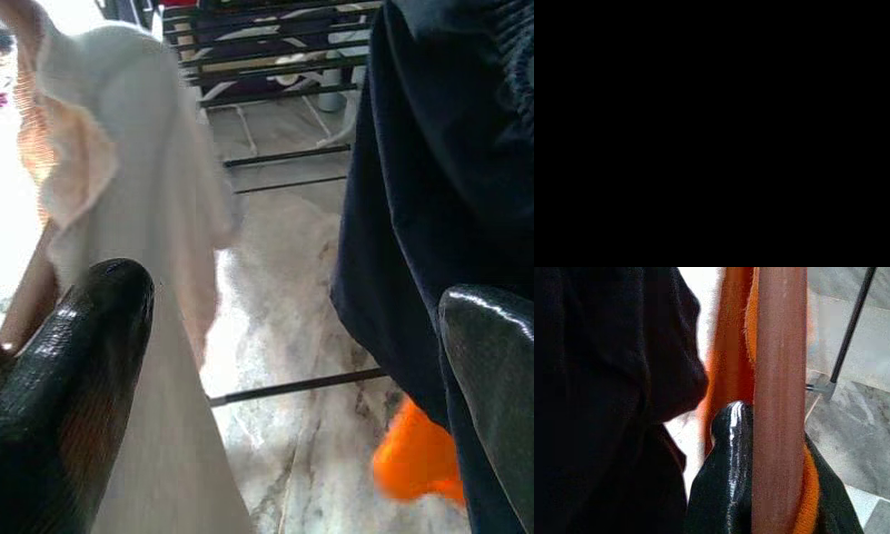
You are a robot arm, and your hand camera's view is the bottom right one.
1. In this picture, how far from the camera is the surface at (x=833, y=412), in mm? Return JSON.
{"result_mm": 800}
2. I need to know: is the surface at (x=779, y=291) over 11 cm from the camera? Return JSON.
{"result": false}
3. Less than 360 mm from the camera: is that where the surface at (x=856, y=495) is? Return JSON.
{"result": false}
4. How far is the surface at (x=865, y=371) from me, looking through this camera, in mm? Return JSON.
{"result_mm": 847}
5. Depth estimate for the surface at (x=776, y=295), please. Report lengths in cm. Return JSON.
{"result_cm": 6.1}
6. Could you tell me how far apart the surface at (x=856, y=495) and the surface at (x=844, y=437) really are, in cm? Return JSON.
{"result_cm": 15.2}
